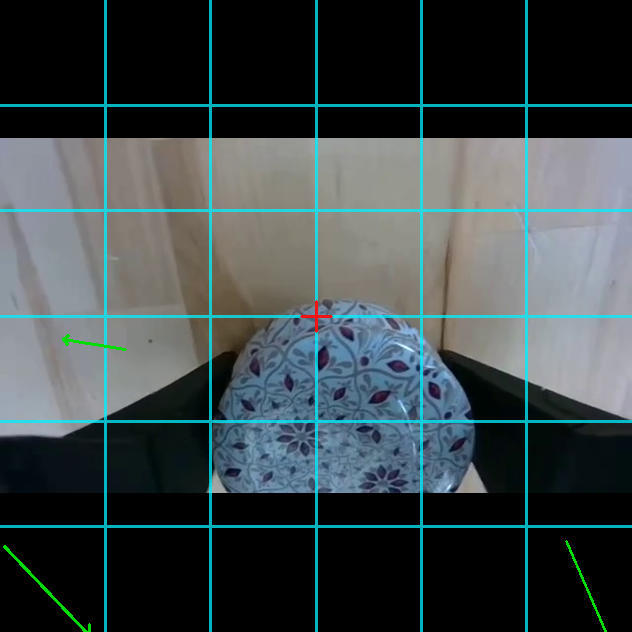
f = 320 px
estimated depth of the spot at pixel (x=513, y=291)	3.8 inches
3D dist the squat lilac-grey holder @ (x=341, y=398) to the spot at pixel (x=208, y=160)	2.8 inches
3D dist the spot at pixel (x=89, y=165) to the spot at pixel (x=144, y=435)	3.0 inches
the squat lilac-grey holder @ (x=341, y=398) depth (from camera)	2.8 inches
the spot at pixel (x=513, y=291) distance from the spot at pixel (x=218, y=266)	3.5 inches
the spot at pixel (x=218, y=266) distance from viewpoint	3.8 inches
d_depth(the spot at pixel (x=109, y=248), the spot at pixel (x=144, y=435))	1.5 inches
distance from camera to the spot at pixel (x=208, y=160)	3.4 inches
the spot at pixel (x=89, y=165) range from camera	3.4 inches
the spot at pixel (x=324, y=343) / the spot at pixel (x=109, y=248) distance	2.9 inches
